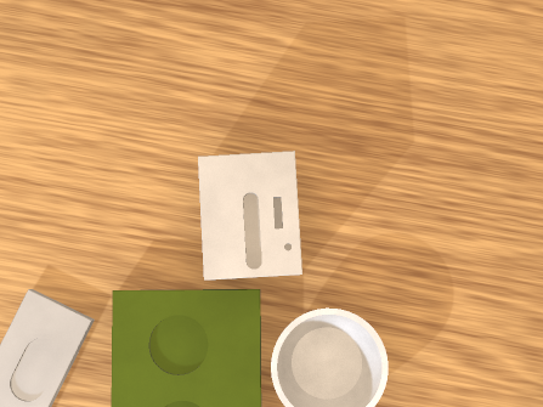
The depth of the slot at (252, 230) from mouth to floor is 0.3 inches.
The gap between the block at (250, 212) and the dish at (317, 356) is 1.1 inches.
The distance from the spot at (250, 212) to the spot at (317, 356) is 5.0 inches.
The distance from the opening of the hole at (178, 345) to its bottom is 0.2 inches.
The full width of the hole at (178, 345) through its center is 1.7 inches.
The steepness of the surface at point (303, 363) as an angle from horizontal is 0 degrees.
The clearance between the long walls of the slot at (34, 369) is 1.0 inches.
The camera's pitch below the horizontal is 85 degrees.
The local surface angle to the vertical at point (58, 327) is 90 degrees.
